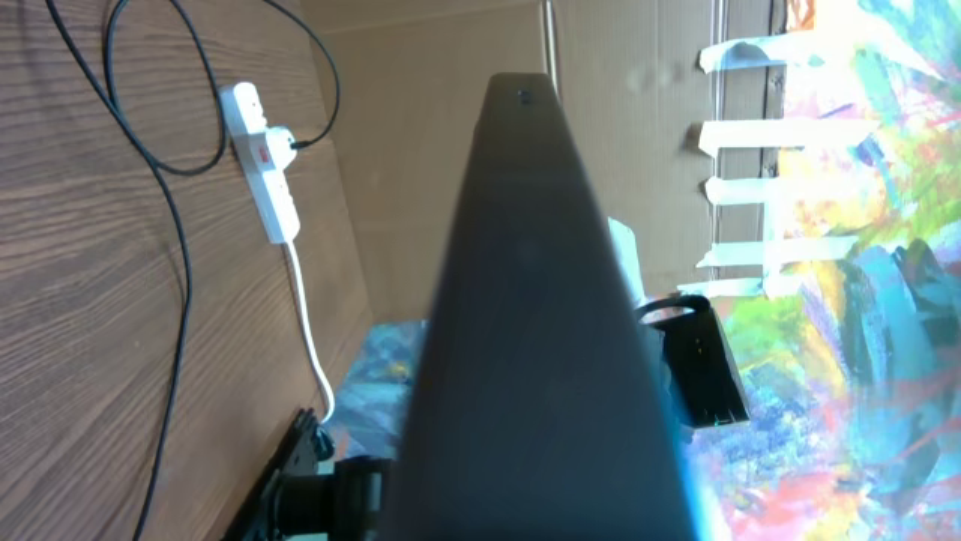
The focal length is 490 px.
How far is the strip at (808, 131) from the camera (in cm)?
92.2
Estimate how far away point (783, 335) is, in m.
1.073
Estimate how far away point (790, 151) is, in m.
0.944
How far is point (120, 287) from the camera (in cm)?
40.5
